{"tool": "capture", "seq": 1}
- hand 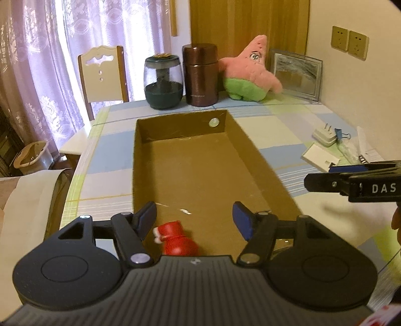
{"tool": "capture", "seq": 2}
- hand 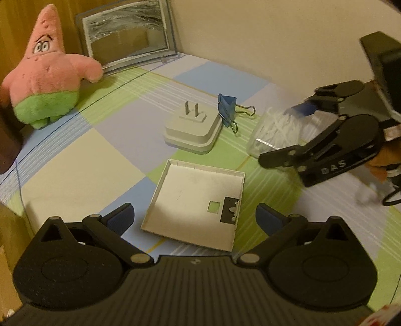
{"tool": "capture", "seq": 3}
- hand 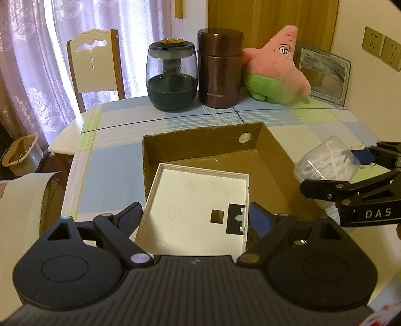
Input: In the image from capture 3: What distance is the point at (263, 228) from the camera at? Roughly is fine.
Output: 108 millimeters
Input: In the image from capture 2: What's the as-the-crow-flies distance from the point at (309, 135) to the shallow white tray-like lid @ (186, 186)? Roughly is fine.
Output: 188 millimeters
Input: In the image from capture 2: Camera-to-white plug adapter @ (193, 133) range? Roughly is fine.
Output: 205 millimeters
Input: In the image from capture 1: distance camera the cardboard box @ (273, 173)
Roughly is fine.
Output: 272 millimeters
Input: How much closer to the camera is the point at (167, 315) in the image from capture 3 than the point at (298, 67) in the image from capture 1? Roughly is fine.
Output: 527 millimeters
